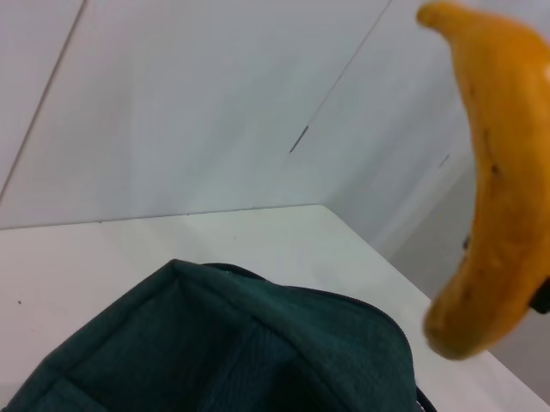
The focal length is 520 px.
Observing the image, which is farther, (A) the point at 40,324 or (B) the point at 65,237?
(B) the point at 65,237

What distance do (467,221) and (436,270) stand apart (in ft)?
0.60

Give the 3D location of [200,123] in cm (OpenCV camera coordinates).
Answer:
(-6.9, -8.4, 51.9)

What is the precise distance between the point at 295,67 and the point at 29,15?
297 millimetres

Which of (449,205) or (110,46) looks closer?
(110,46)

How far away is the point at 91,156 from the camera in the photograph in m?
0.45

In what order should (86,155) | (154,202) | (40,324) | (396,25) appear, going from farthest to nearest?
(396,25) → (154,202) → (86,155) → (40,324)

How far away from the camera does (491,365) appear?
0.78m

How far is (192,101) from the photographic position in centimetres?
48.8

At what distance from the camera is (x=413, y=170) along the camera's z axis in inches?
45.72

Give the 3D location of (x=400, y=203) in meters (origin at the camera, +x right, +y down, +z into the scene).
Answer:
(0.321, -0.009, 1.289)

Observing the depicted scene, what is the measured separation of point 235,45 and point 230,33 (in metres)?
0.01

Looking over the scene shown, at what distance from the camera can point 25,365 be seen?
34.3cm

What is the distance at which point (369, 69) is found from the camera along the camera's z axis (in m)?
0.69

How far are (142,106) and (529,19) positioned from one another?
855 mm

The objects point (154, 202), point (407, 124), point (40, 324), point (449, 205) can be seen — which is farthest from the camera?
point (449, 205)

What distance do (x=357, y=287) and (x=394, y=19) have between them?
13.97 inches

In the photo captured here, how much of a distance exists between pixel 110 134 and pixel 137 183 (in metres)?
0.08

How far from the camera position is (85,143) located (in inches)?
17.06

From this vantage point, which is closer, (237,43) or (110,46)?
(110,46)

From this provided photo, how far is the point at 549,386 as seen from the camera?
1.46 m

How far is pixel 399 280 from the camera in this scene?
847 mm

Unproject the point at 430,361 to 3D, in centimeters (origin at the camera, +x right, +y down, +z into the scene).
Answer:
(20.6, 19.8, 67.5)
